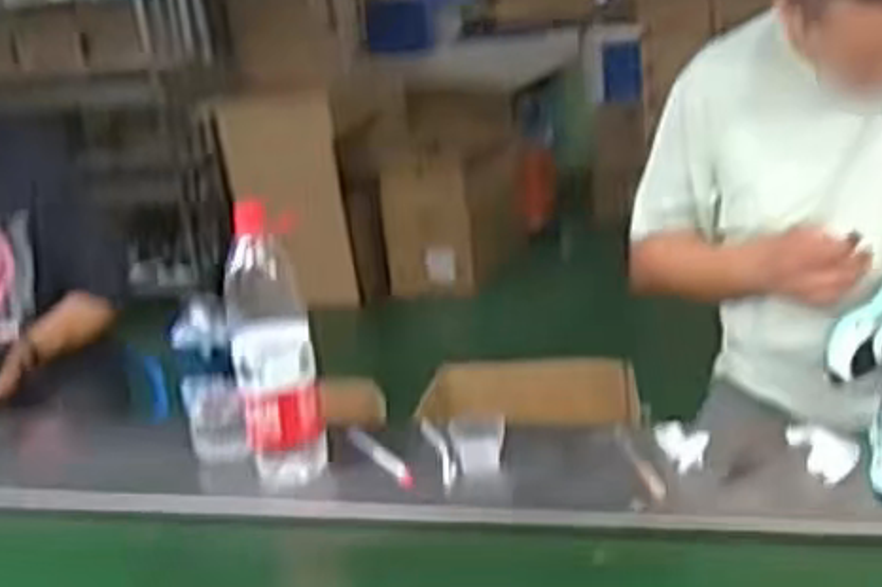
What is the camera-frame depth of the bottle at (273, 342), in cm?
132.9
